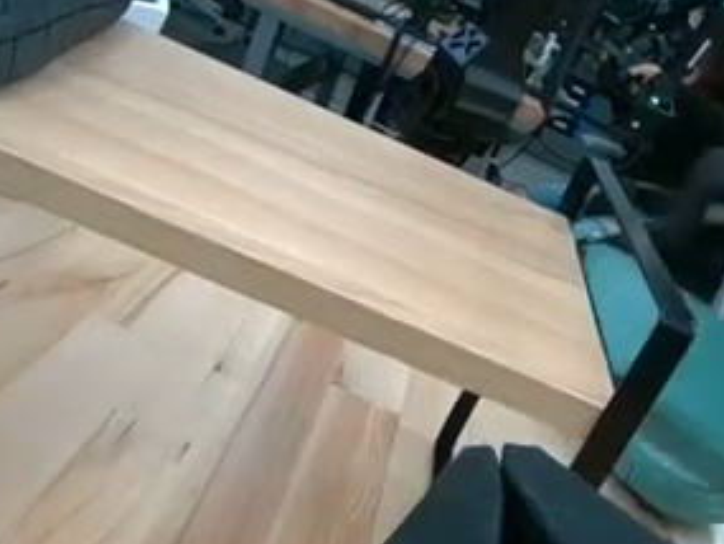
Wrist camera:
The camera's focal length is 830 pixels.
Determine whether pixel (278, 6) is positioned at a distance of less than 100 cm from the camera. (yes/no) No.
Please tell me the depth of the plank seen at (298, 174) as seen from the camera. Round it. 30 cm.
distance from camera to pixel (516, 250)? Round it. 32 cm.
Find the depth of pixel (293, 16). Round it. 202 cm.
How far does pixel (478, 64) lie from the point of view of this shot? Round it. 69 cm.
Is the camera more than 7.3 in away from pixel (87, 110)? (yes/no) Yes.
